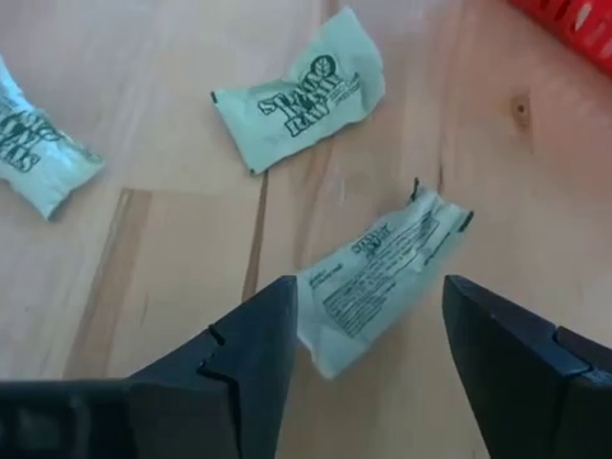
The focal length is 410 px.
- Who's closer to the camera, the point at (254, 59) or the point at (455, 342)?
= point at (455, 342)
- Distance of the point at (343, 50) from the lens (cm)? Leave out the unit.
= 13.5
- How far away does the point at (24, 110) sit from the point where this was shot (cm)? Leave out the unit.
= 13.4
- Say the depth of the point at (360, 277). Report lengths in cm. Leave out the unit.
= 11.3
- In three-dimensional space, how far apart are the point at (343, 50) and the point at (455, 342) (cm)? Leave out the unit.
= 9.7
- If I'm looking through this camera, how far away is the point at (367, 319) (cm)? Leave out the unit.
= 10.9
